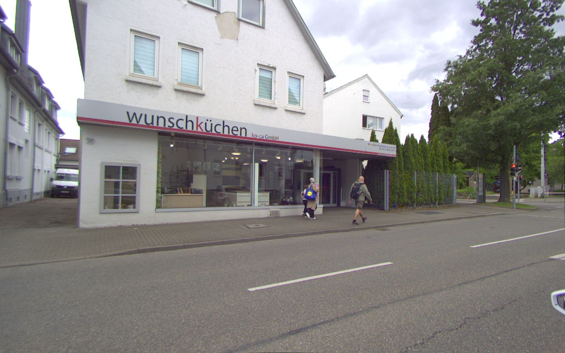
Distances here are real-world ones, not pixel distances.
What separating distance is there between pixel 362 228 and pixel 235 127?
5718 millimetres

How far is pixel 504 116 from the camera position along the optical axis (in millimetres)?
21857

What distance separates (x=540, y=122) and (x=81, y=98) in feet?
92.1

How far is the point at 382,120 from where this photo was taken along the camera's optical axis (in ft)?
109

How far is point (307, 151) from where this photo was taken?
15223 mm

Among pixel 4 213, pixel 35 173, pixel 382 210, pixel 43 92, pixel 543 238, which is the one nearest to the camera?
pixel 543 238

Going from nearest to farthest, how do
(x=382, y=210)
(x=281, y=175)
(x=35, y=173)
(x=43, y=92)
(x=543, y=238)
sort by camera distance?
(x=543, y=238), (x=382, y=210), (x=281, y=175), (x=35, y=173), (x=43, y=92)

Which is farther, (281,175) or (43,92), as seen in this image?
(43,92)

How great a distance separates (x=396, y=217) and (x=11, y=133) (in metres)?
20.0

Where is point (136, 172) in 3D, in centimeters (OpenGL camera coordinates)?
(-472, 18, -927)

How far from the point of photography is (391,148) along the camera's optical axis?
15.2m

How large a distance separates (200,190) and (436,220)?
33.8ft

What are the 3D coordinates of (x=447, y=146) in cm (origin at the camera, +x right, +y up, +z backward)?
(1249, 235, -2226)

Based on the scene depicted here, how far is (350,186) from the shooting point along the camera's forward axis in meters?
10.8

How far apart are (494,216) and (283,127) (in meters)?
11.1

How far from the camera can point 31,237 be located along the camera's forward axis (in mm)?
7065

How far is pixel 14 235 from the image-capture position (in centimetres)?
716

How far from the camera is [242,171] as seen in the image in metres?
19.5

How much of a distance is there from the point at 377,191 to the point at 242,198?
26.0 ft

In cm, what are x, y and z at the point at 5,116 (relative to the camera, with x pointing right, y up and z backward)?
(-1365, 295, -1419)

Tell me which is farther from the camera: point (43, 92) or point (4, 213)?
point (43, 92)

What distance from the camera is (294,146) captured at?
12.6 meters

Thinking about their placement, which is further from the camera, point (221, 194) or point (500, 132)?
point (500, 132)
